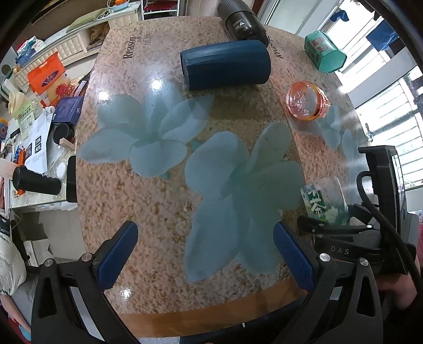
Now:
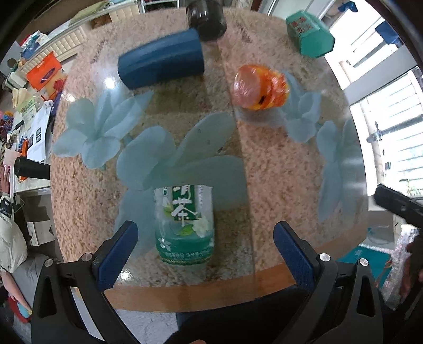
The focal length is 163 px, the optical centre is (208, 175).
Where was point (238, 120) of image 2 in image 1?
[292, 130]
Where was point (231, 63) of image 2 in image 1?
[275, 76]
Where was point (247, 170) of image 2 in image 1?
[305, 173]
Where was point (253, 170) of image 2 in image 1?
[309, 173]
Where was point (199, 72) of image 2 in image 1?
[262, 81]
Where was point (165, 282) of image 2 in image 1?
[242, 293]
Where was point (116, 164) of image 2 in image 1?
[185, 171]
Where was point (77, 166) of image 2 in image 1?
[124, 175]
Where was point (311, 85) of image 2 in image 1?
[331, 99]
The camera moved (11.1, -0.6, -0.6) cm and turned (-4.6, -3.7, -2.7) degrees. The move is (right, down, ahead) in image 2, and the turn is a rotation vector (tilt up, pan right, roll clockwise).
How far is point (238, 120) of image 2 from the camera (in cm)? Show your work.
Match in image 1: (292, 130)
Lens distortion: too large to triangulate
Depth by eye ≈ 21.8 cm
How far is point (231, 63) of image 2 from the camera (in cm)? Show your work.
Match in image 1: (275, 76)
Lens distortion: too large to triangulate
Depth by eye ≈ 22.8 cm
